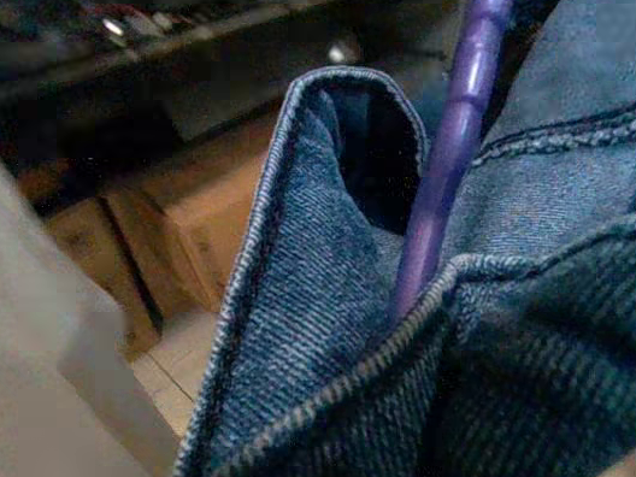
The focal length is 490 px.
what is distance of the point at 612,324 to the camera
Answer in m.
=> Close to 0.063m.
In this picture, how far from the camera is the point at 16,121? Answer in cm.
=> Approximately 51.1cm.
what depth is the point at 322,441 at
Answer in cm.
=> Roughly 6.8cm.
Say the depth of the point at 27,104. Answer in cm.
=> Close to 51.2cm.
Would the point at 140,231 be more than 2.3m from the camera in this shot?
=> no
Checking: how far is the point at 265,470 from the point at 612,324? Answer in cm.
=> Straight line: 5.1cm.
